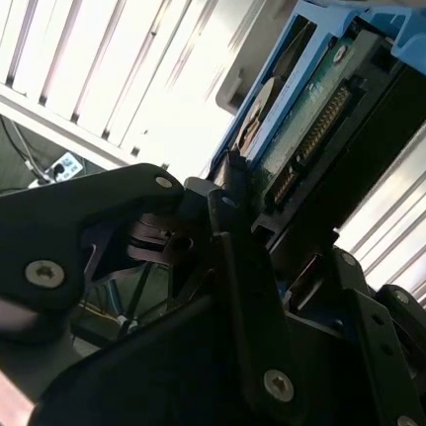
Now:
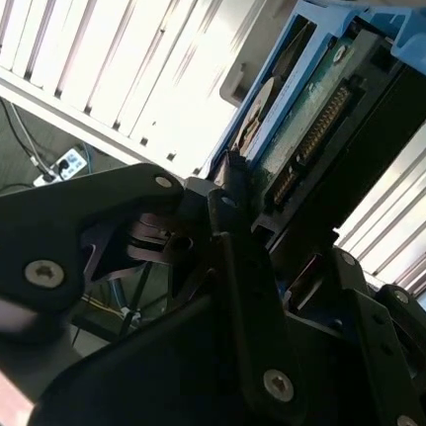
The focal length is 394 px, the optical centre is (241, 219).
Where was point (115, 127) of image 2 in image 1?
[104, 137]
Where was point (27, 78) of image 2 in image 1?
[9, 84]
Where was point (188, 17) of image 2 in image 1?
[181, 18]
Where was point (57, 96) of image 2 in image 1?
[42, 103]
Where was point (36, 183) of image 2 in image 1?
[31, 187]
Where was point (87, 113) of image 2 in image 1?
[74, 121]
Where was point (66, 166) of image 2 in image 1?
[62, 170]
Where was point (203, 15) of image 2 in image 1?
[198, 15]
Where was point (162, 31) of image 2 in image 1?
[154, 33]
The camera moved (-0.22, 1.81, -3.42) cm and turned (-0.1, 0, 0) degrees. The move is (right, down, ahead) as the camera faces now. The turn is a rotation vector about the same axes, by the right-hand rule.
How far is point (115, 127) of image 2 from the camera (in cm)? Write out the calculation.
Match in image 1: (104, 137)
Lens distortion: small
With the camera's turn undone = (104, 137) rotated by (0.1, 0, 0) degrees = (104, 136)
Disparity in x = 104 - 115 = -11 px
Pixels from centre = 104 - 241 = -137 px
Depth = (focal length × move right - pixels from centre × move ahead) / disparity = (394 × (-0.22) - (-137) × (-3.42)) / (-11) = (-86.68 - 468.54) / (-11) = -555.22 / (-11) = 50.5 cm
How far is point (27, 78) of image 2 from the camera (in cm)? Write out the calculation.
Match in image 1: (9, 84)
Lens distortion: small
With the camera's turn undone = (9, 84) rotated by (0.1, 0, 0) degrees = (9, 83)
Disparity in x = 9 - 27 = -18 px
Pixels from centre = 9 - 241 = -232 px
Depth = (focal length × move right - pixels from centre × move ahead) / disparity = (394 × (-0.22) - (-232) × (-3.42)) / (-18) = (-86.68 - 793.44) / (-18) = -880.12 / (-18) = 48.9 cm
